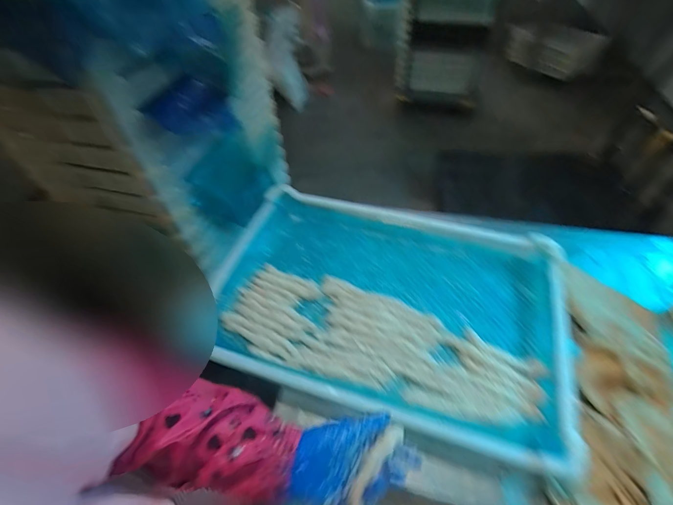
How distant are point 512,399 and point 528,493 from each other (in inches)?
4.39

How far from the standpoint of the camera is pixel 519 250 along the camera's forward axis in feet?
2.067

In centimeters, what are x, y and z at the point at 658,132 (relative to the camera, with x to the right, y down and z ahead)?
(151.1, -56.3, 155.0)

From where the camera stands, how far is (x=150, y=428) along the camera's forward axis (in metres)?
0.315

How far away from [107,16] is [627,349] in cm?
90.4

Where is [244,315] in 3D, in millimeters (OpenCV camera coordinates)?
(-166, 113, 594)

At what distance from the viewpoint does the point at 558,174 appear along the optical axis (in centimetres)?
187.3

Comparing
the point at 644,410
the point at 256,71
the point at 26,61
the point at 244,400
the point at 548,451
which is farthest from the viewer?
the point at 256,71

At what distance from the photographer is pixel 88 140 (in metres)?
0.650

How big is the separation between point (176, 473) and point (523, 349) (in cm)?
49.2

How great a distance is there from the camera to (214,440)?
0.315m

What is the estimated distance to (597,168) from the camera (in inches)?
69.06

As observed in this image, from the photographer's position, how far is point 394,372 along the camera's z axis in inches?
20.15

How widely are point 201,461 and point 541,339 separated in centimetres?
49.6

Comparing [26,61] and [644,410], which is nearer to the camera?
[644,410]

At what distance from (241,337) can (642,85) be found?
2.430 m

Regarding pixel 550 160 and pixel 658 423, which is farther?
pixel 550 160

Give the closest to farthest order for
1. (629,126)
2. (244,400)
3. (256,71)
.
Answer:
(244,400), (256,71), (629,126)

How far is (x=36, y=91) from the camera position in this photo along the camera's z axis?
0.584 m

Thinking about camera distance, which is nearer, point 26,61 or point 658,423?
point 658,423

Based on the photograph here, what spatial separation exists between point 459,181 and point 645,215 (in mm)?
910

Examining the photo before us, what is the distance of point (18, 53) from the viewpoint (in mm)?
526

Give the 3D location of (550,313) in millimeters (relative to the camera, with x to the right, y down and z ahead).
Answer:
(348, 99, 537)
